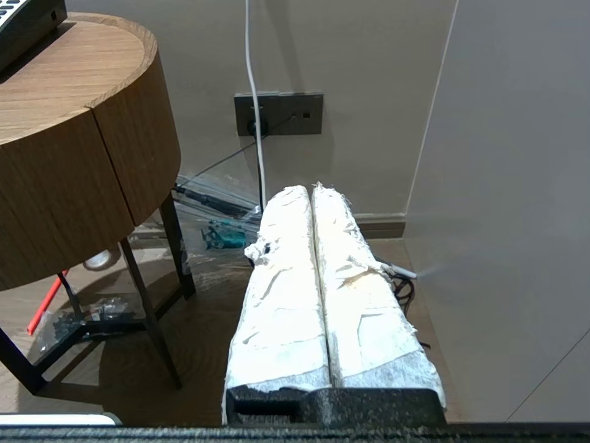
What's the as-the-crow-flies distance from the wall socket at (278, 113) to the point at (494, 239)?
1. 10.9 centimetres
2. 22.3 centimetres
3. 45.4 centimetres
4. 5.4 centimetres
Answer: 3
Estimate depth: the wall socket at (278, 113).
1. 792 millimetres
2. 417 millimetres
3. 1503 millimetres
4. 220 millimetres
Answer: 1
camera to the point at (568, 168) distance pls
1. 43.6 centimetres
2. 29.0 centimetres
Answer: 1
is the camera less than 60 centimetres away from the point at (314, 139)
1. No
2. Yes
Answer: 1
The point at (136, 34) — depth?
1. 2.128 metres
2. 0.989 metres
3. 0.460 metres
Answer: 3
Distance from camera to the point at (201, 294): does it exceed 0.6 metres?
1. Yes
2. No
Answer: 1
